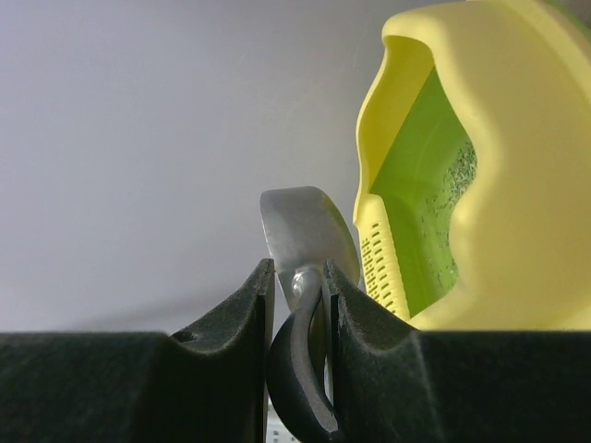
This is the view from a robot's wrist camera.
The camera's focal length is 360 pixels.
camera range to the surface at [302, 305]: 12.4 cm
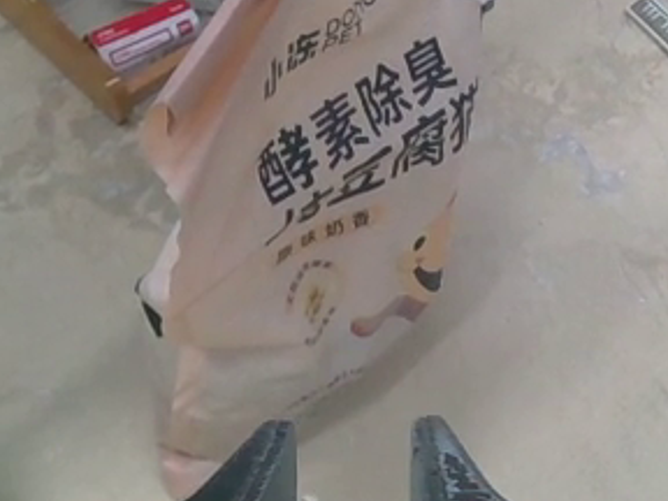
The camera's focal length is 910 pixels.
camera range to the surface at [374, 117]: 34.8 cm
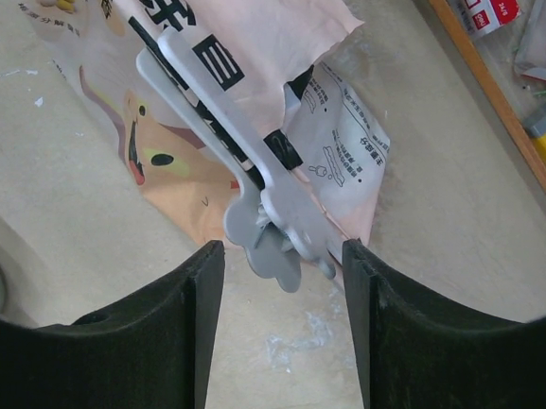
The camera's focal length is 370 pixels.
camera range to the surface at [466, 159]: 28.7 cm
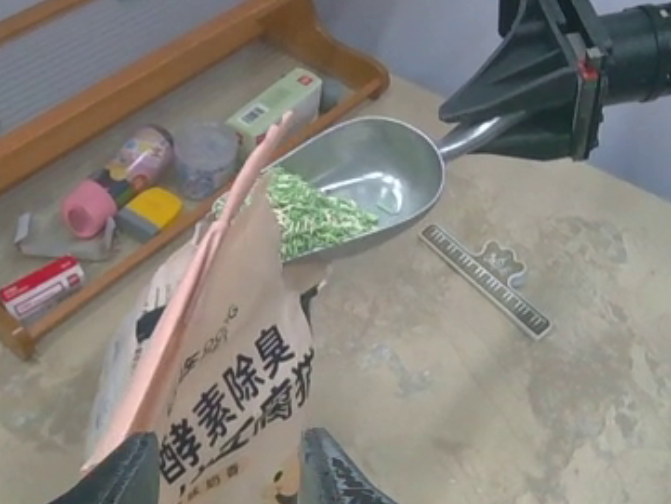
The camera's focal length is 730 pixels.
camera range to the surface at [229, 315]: 33.4 cm
